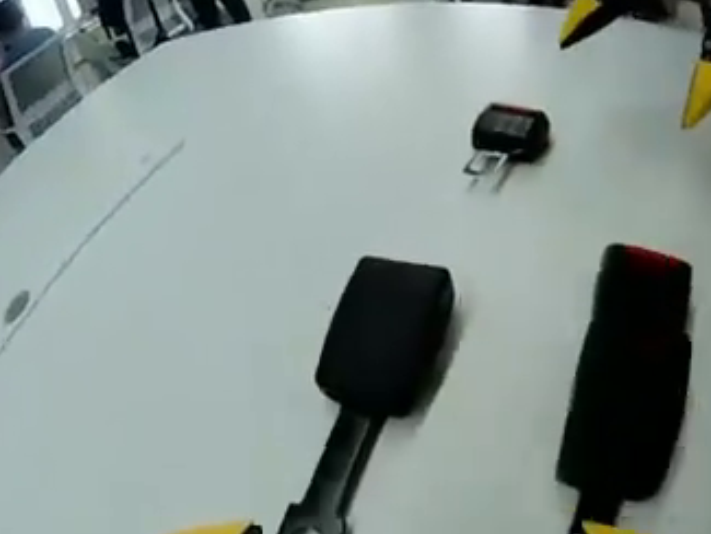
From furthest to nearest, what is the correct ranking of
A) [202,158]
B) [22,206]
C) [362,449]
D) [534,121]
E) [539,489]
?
[22,206] > [202,158] > [534,121] > [362,449] > [539,489]

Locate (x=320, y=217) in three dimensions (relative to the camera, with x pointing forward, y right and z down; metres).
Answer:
(0.319, -0.024, -0.034)

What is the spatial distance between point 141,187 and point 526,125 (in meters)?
0.353

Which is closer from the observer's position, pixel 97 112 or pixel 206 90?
pixel 206 90

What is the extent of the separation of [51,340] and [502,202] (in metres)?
0.353

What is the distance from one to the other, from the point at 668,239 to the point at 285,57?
0.500 metres

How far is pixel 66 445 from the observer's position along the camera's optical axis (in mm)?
241

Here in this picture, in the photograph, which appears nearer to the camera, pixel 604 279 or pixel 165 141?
pixel 604 279

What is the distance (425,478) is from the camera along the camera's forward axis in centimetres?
18.7

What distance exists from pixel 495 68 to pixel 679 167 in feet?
0.701

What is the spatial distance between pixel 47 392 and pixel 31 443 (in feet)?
0.130

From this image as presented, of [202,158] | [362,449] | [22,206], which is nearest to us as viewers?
[362,449]

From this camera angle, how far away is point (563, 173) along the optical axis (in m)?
0.296

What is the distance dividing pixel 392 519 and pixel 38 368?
0.948 feet

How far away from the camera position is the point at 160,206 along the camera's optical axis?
385 millimetres

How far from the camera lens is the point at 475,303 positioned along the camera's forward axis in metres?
0.243

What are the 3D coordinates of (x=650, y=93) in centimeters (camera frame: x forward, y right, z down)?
(35.2, 27.3, -17.2)

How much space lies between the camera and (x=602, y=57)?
40.9cm

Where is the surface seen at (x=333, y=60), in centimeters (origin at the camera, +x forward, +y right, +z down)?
(51.5, -3.1, -24.7)

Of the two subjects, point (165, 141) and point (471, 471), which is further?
point (165, 141)

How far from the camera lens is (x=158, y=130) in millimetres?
506

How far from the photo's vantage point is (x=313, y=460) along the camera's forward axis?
204 millimetres

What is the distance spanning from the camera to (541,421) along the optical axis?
0.623ft
